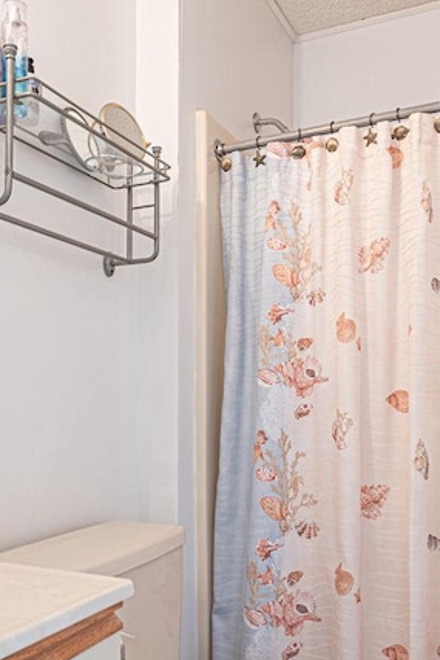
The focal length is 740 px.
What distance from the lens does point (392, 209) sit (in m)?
1.97

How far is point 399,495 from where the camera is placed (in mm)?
1877

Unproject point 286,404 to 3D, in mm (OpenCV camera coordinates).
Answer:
(177, 206, 1987)

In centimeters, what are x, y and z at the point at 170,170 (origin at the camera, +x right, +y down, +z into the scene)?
(-13, -40, 198)

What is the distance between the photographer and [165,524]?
5.88 ft

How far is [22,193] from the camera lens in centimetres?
155

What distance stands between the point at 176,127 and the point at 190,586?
3.98 feet

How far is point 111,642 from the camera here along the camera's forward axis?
912mm

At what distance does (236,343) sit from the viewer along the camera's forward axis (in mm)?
2074

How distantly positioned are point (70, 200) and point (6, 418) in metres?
0.45

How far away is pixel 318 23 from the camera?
2.87 meters

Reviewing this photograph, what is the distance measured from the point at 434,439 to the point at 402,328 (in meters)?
0.29

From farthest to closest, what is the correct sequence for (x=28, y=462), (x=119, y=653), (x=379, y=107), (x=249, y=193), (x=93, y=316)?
(x=379, y=107) → (x=249, y=193) → (x=93, y=316) → (x=28, y=462) → (x=119, y=653)

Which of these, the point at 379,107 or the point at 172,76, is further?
the point at 379,107

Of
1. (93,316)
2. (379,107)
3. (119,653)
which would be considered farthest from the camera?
(379,107)

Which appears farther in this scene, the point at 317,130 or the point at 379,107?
the point at 379,107

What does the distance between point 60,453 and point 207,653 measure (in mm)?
801

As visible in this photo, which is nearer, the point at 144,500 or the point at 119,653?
the point at 119,653

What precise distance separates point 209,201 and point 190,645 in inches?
48.0

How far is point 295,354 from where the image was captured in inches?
78.8

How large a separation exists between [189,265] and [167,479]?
22.7 inches

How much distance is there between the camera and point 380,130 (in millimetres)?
2013

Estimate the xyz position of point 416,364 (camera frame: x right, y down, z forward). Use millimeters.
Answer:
(483, 92, 1860)
